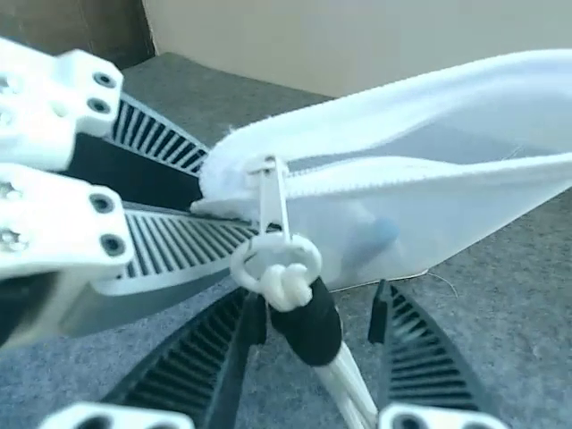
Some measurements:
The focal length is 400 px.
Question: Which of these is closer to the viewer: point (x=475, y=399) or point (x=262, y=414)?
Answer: point (x=475, y=399)

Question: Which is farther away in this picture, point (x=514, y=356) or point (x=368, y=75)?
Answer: point (x=368, y=75)

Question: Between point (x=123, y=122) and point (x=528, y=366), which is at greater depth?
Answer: point (x=528, y=366)

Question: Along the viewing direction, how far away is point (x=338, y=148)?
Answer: 13.1 cm

